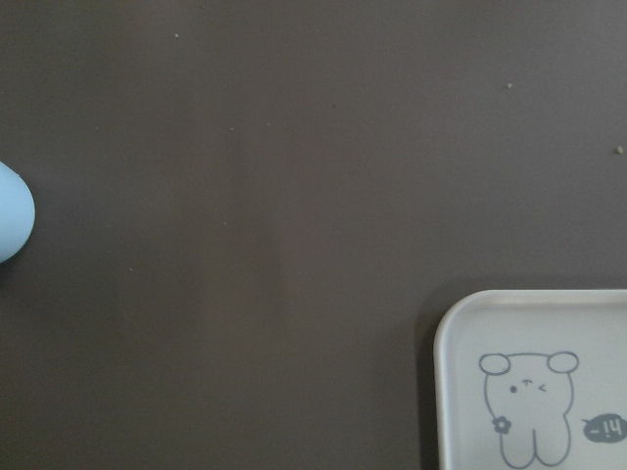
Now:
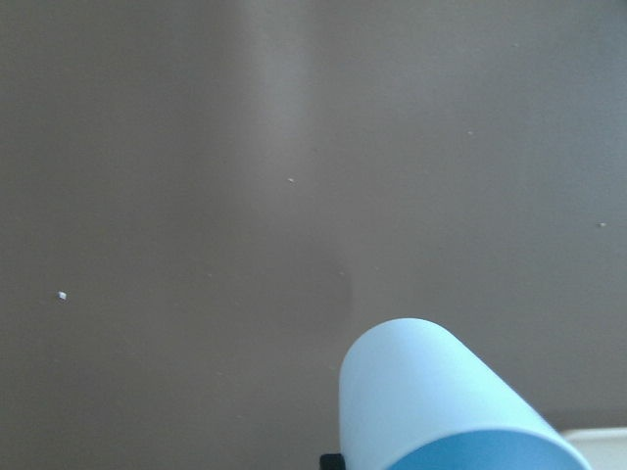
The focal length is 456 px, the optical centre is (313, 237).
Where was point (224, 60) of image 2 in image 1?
out of view
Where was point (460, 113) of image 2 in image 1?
out of view
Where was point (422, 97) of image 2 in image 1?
out of view
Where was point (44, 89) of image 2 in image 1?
out of view
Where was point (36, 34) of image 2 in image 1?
out of view
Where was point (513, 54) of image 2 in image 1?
out of view
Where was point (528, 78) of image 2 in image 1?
out of view
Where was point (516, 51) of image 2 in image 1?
out of view
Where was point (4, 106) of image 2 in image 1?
out of view
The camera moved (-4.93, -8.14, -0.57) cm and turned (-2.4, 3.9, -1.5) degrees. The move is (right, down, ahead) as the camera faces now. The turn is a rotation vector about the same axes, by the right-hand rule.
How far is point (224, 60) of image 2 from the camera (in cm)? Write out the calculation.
In image 1: out of view, so can't triangulate
Estimated depth: about 26.8 cm
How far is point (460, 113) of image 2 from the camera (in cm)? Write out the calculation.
In image 1: out of view, so can't triangulate
Estimated depth: about 29.0 cm
